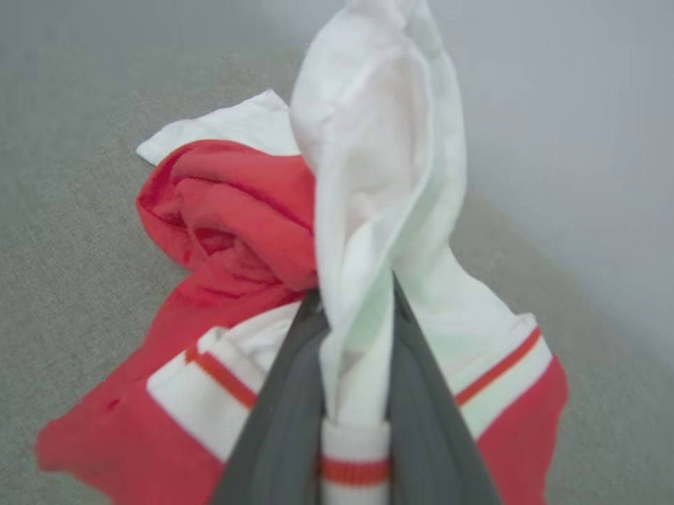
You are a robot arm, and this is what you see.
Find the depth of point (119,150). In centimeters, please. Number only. 24.4
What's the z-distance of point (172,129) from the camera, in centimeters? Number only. 25.7
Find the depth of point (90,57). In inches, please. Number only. 11.3
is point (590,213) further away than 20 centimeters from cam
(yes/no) Yes
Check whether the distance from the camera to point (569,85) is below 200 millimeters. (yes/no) No
